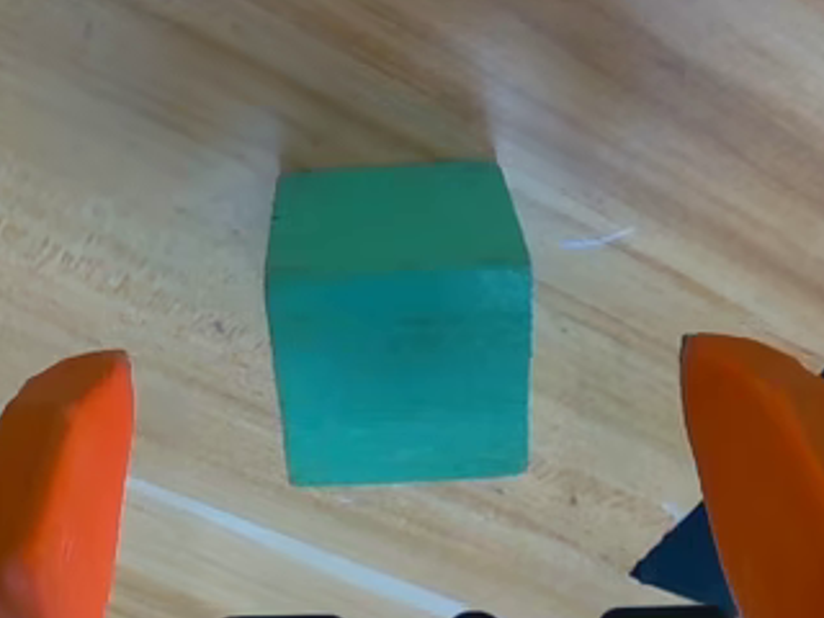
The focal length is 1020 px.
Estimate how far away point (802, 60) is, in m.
0.173
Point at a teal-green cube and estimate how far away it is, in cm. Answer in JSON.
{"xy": [395, 263], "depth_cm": 15.3}
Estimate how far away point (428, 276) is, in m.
0.150
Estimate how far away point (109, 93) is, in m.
0.177
